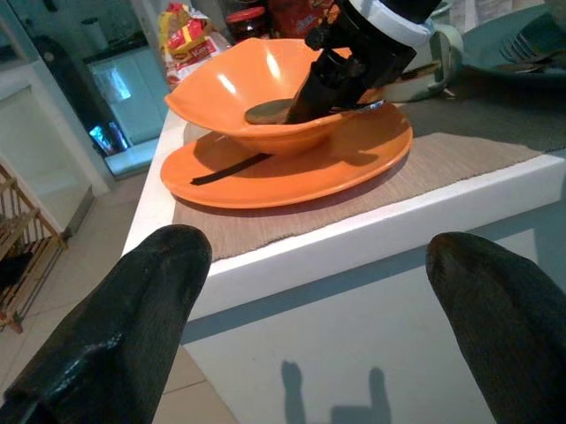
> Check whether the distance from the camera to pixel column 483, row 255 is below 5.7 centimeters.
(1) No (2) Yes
(1) No
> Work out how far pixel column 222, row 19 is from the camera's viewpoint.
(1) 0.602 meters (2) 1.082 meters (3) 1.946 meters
(1) 0.602 meters
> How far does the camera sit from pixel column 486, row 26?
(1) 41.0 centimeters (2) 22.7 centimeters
(1) 41.0 centimeters
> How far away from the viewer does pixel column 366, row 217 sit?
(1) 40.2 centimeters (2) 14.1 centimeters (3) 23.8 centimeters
(3) 23.8 centimeters
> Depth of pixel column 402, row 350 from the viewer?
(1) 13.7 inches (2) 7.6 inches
(1) 13.7 inches
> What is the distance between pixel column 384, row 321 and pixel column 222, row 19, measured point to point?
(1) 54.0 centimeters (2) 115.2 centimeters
(1) 54.0 centimeters
